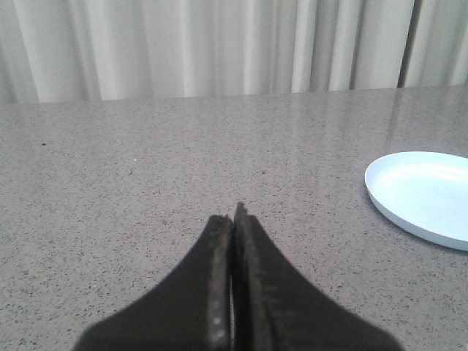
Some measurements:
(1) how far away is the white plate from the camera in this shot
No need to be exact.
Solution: About 0.43 meters.
